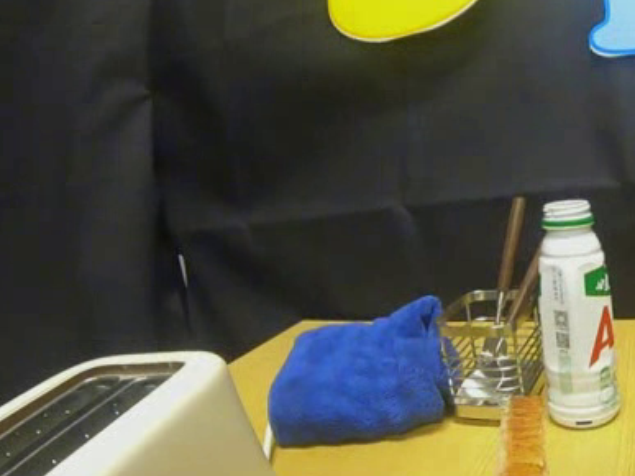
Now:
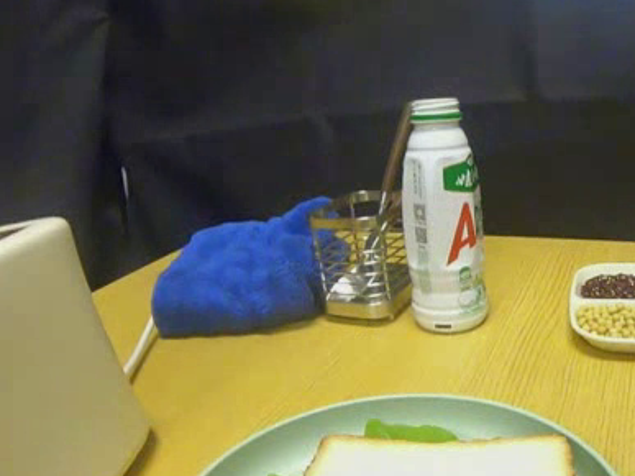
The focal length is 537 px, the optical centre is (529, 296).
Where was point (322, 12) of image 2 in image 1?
[388, 92]
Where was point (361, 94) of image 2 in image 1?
[442, 181]
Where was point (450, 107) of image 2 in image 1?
[581, 212]
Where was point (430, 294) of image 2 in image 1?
[570, 394]
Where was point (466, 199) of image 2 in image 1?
[605, 303]
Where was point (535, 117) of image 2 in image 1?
[628, 202]
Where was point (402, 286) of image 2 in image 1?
[533, 385]
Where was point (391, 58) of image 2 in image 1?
[469, 142]
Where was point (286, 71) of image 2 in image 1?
[358, 157]
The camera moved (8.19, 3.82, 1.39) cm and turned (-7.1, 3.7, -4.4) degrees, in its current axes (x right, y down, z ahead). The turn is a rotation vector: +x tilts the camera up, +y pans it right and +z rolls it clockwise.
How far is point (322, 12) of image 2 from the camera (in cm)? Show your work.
In image 1: (388, 92)
Lens distortion: too large to triangulate
Depth by eye ≈ 60.0 cm
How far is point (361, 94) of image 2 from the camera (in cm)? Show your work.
In image 1: (442, 181)
Lens distortion: too large to triangulate
Depth by eye ≈ 64.0 cm
